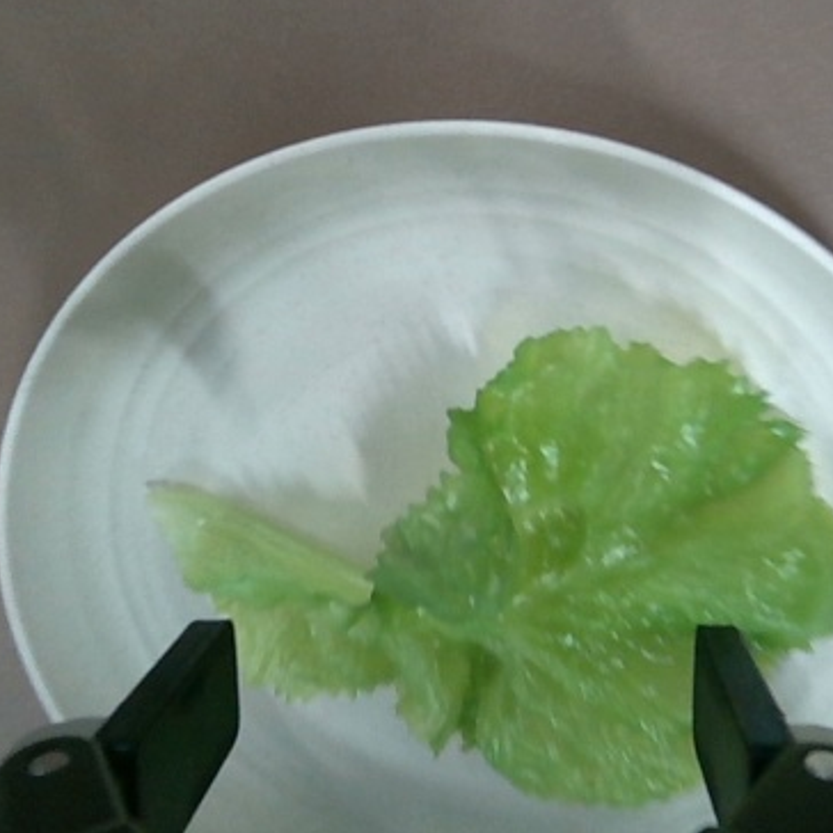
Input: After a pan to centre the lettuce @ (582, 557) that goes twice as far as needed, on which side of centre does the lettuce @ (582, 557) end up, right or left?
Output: Left.
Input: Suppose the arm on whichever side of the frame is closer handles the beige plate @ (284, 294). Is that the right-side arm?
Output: No.
